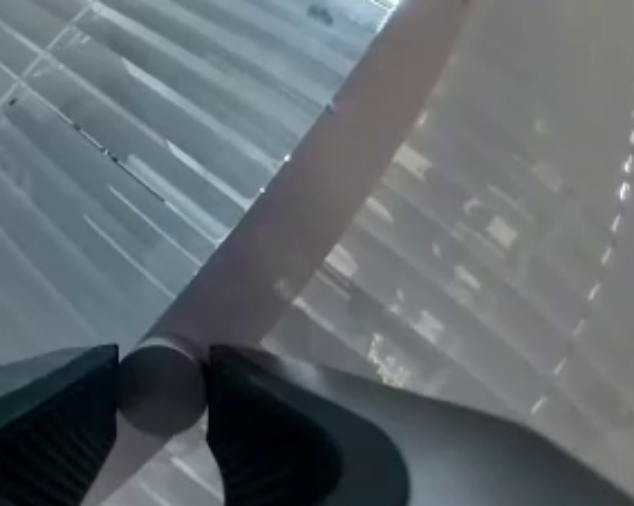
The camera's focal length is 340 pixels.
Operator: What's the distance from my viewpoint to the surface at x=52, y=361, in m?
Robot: Close to 0.075m.
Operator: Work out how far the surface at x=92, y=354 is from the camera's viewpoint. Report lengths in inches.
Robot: Roughly 3.4in from the viewpoint.
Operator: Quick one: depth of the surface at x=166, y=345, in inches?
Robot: 4.1in.
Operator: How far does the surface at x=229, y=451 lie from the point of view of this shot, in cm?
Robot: Around 10.7cm.
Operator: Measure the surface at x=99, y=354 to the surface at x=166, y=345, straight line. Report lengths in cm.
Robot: I get 2.2cm.
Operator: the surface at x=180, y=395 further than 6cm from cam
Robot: Yep.
